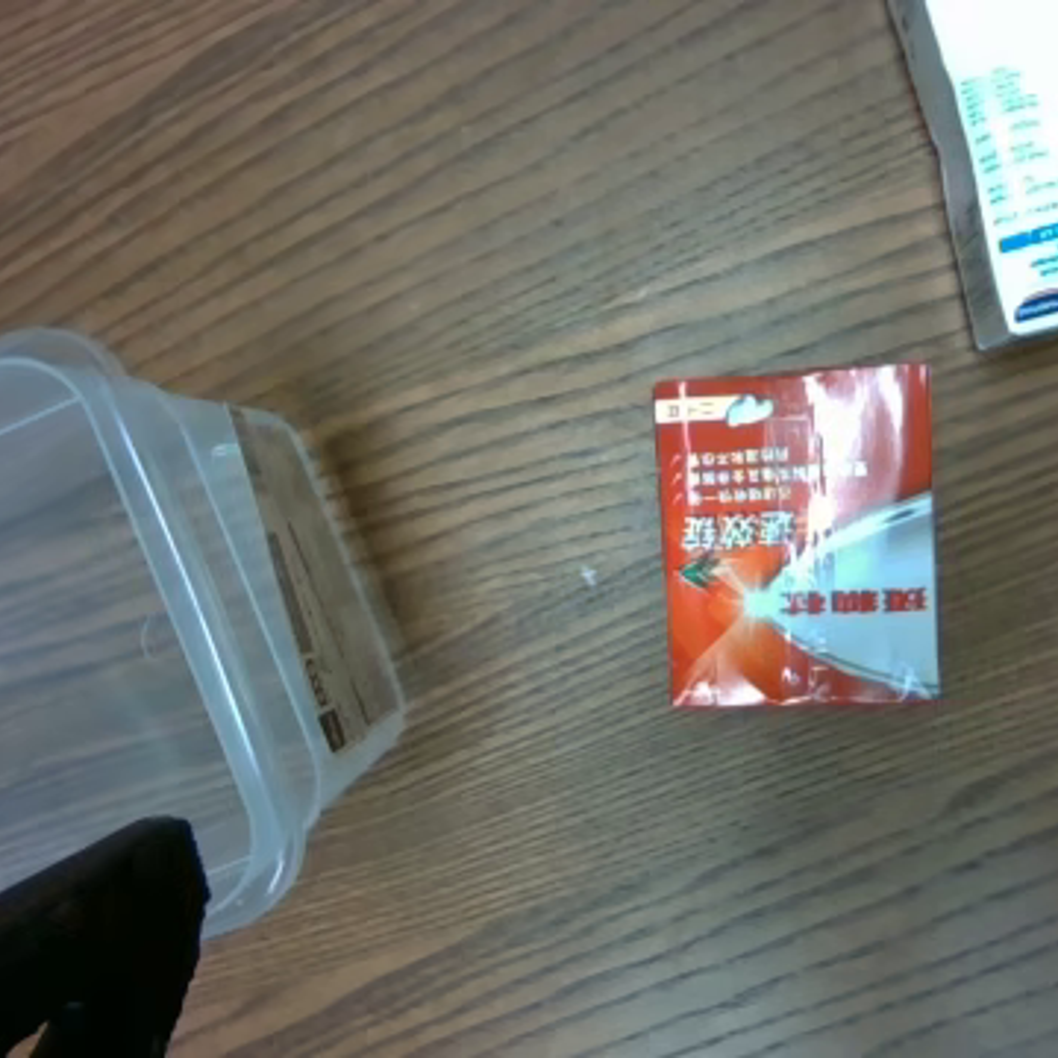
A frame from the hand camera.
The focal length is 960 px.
- the small red box aperture needed (cm): 7
- estimated depth of the small red box (cm): 24
- viewer distance to the container at (51, 648) (cm): 31
- the small red box at (789, 451) / the container at (51, 648) distance (cm): 25
